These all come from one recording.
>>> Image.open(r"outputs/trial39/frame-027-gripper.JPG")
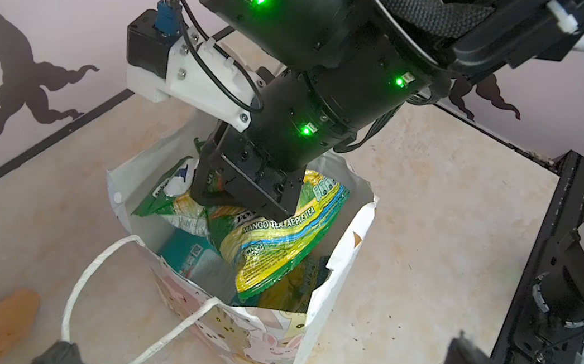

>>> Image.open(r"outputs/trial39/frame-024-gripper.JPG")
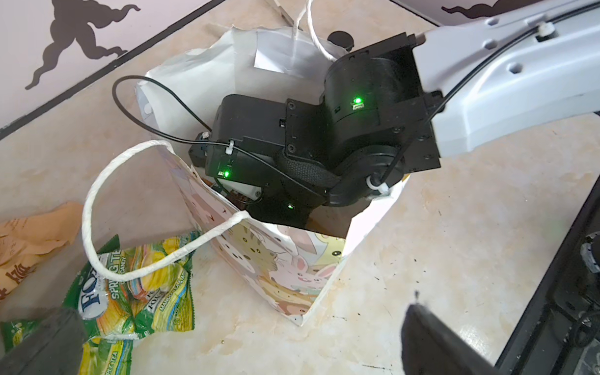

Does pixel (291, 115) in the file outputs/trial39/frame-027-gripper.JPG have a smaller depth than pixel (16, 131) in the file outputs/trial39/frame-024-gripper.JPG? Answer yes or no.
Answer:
yes
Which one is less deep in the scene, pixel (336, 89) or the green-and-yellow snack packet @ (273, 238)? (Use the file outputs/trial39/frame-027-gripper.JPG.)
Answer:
pixel (336, 89)
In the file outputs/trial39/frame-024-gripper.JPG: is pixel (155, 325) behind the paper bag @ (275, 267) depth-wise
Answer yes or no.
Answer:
yes
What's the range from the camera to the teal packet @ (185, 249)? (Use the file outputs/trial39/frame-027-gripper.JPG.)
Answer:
45.2 centimetres
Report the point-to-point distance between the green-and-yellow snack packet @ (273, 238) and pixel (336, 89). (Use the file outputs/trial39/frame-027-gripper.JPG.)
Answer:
11.9 centimetres
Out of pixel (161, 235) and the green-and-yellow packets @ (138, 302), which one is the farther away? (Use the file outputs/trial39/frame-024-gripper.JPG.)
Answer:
pixel (161, 235)
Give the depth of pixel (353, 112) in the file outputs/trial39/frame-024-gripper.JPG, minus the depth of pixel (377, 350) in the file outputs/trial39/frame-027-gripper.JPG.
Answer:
-29.7 centimetres
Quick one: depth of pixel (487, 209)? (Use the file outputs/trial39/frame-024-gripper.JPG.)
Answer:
54.5 centimetres
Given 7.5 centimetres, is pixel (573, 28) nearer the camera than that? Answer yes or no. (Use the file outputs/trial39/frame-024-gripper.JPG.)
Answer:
no
